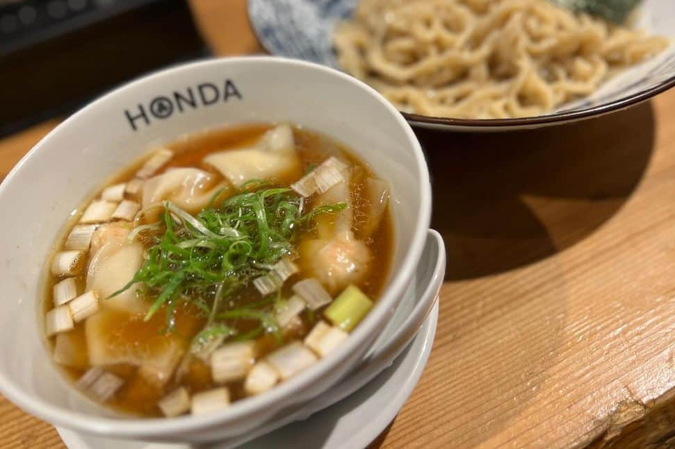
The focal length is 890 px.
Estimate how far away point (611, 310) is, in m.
0.293
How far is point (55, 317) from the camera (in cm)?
26.5
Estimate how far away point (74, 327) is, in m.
0.264
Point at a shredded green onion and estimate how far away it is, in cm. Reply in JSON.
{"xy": [222, 250], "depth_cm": 27.0}
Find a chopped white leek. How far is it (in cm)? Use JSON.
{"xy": [321, 178], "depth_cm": 29.1}
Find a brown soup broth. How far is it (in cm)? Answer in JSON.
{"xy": [190, 314], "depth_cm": 26.2}
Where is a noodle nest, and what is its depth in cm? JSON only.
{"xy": [477, 42], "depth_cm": 40.5}
